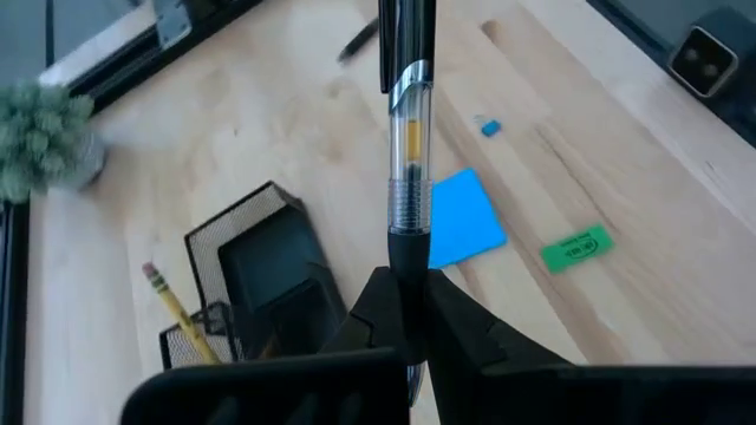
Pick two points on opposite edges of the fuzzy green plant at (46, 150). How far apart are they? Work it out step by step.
True span: about 11.6 cm
Opposite edges: (46, 86), (46, 188)
Apparent span = 188 - 86 = 102 px
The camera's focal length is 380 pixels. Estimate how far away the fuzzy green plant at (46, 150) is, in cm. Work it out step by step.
Depth = focal length * true span / apparent span = 380 * 11.6 / 102 = 43.2 cm
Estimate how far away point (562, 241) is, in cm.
29.2
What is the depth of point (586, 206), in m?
0.30
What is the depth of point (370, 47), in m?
0.43
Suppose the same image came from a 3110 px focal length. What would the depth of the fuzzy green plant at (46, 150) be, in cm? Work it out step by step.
Depth = focal length * true span / apparent span = 3110 * 11.6 / 102 = 353.7 cm
